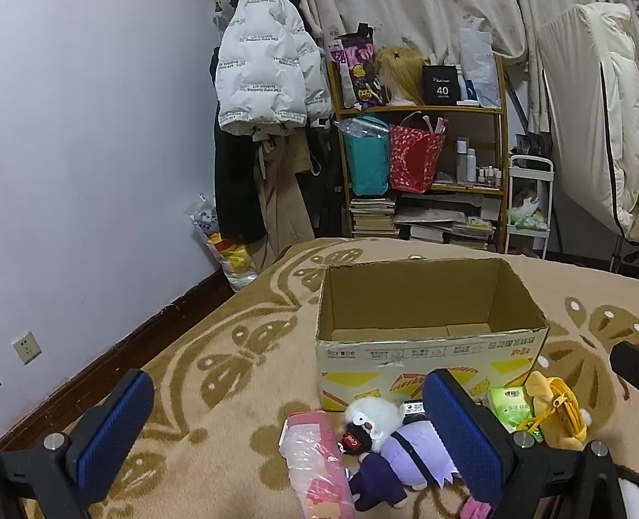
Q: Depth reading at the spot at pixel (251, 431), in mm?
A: 308 millimetres
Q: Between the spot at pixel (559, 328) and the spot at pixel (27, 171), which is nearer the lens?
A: the spot at pixel (559, 328)
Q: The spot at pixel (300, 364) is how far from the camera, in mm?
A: 399 millimetres
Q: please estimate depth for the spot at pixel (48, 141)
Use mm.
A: 704 millimetres
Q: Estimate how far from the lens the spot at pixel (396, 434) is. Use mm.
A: 254 millimetres
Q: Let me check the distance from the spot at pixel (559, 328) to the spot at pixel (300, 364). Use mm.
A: 408 millimetres
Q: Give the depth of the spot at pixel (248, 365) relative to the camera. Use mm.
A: 420 millimetres
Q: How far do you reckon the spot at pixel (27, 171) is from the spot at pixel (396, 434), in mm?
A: 1160 millimetres
